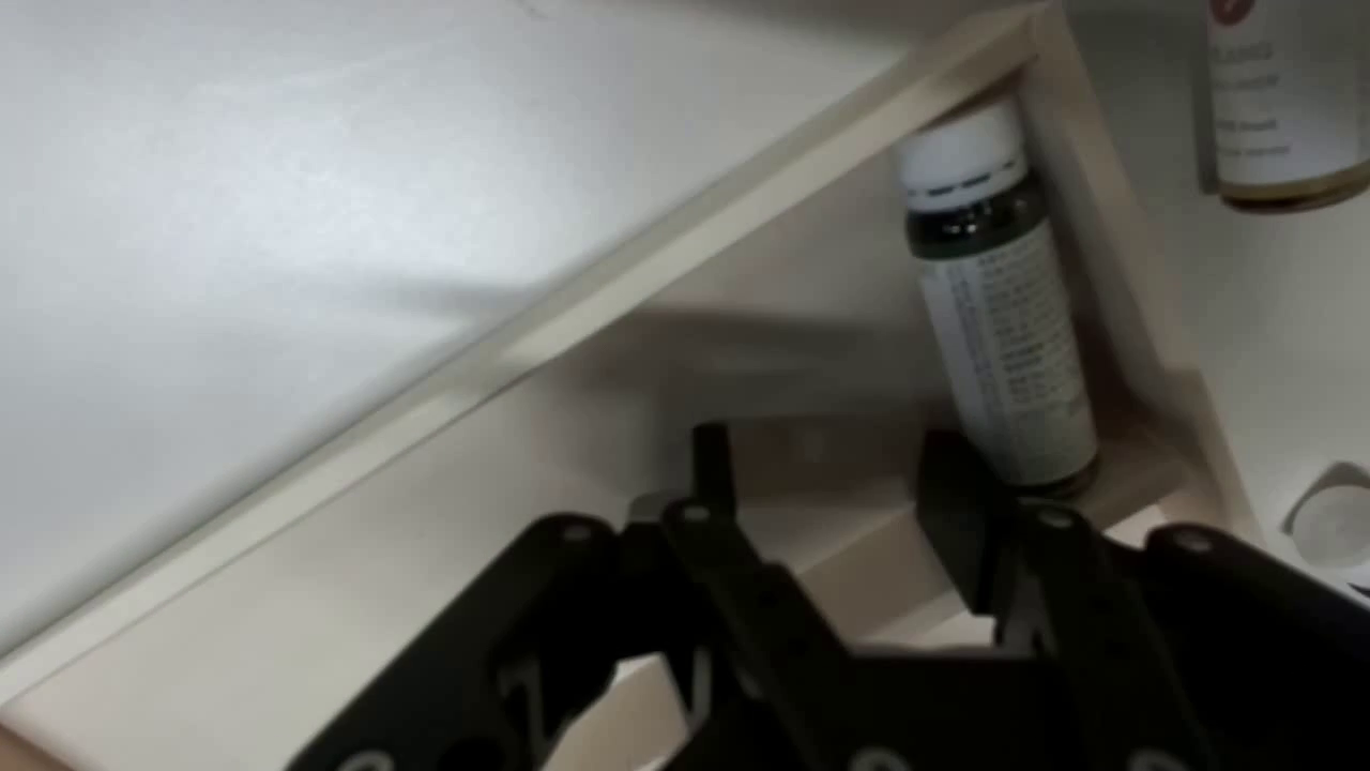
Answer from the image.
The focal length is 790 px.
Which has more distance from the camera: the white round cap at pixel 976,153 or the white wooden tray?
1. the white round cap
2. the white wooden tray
2
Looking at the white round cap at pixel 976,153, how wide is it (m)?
0.014 metres
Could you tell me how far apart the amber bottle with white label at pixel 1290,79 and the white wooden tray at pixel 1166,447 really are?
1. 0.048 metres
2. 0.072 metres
2
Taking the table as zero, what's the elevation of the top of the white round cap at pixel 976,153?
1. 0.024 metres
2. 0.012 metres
1
